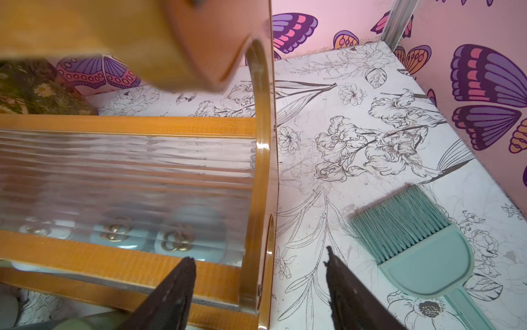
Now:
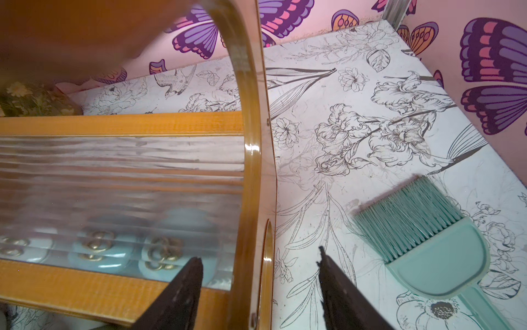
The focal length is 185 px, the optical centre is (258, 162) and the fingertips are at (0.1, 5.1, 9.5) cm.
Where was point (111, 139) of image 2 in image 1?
[124, 137]
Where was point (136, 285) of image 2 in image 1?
[159, 259]
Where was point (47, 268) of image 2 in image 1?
[80, 244]
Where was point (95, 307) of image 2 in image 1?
[124, 276]
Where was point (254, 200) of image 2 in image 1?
[263, 194]
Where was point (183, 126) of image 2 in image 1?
[198, 128]
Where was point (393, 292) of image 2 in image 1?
[384, 291]
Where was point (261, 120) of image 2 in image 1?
[271, 124]
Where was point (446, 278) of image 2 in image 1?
[433, 279]
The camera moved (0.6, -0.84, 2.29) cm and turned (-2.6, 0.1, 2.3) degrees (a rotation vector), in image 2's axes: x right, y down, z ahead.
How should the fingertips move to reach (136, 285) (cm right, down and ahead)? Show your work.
In image 1: (159, 259)
Lens distortion: small
Corrected for the turn = (159, 259) rotated by (2.6, -0.1, -2.3) degrees = (165, 252)
Shift in y = 252 − 285 = -33 px
Pixels from centre = 252 − 162 = 90 px
Depth = (focal length × move down − pixels from centre × move ahead) ÷ shift = (185 × (-0.84) − 90 × 2.29) ÷ (-33) = (-155.4 − 206.1) ÷ (-33) = -361.5 ÷ (-33) = 11.0 cm
Right of the camera ≈ -7.3 cm
Down from the camera ≈ 6.9 cm
Offset = (right, down, depth) − fingertips = (-7.3, 6.9, 11.0) − (0.1, 5.1, 9.5) = (-7.4, 1.8, 1.5) cm
Between the fingers? no
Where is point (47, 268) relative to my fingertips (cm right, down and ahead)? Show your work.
In image 1: (80, 244)
Lens distortion: small
Corrected for the turn = (80, 244) rotated by (2.6, -0.1, -2.3) degrees = (86, 241)
Shift in x = 86 − 47 = 39 px
Pixels from centre = 86 − 258 = -172 px
Depth = (focal length × move right − pixels from centre × move ahead) ÷ shift = (185 × 0.6 − (-172) × 2.29) ÷ 39 = (111 − (-393.88)) ÷ 39 = 504.88 ÷ 39 = 12.9 cm
Right of the camera ≈ -14.8 cm
Down from the camera ≈ 7.0 cm
Offset = (right, down, depth) − fingertips = (-14.8, 7.0, 12.9) − (0.1, 5.1, 9.5) = (-14.9, 1.9, 3.4) cm
Between the fingers? no
